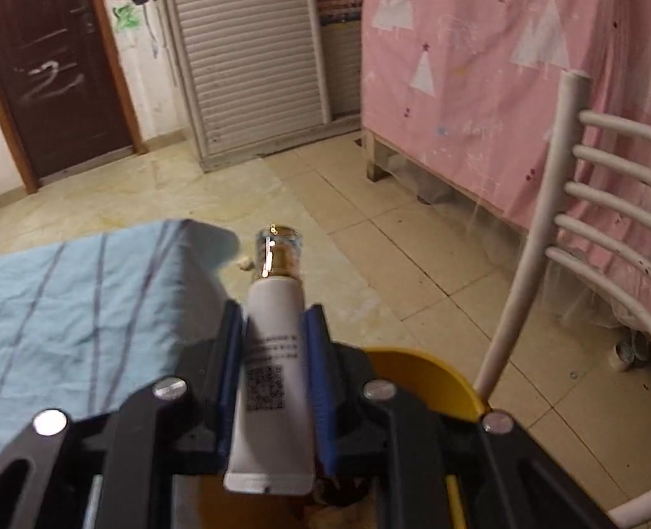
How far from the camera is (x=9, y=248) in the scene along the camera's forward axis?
62.29 inches

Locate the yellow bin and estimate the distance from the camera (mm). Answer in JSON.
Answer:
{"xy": [431, 377], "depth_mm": 320}

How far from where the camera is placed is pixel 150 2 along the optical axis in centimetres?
149.6

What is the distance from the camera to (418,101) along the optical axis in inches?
50.33

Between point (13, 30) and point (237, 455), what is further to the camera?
point (13, 30)

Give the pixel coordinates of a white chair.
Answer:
(646, 281)

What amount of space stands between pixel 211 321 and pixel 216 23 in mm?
1772

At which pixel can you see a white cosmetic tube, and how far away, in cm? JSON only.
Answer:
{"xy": [272, 370], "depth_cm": 10.7}

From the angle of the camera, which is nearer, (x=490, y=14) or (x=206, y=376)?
(x=206, y=376)

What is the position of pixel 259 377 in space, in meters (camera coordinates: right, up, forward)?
(-0.018, -0.032, 0.106)

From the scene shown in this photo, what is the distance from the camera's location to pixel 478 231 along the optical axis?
1262mm

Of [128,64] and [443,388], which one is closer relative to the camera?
[443,388]

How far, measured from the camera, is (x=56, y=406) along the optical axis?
0.172 meters

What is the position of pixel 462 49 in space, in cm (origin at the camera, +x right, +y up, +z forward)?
(45.4, 65.2, 103.9)

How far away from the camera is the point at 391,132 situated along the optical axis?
146.6 centimetres

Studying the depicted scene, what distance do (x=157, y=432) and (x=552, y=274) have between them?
45.15 inches

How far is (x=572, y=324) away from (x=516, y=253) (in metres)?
0.304

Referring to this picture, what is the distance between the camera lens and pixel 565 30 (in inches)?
29.04

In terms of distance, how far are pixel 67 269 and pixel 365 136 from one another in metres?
1.561

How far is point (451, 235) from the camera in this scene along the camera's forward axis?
4.755 feet
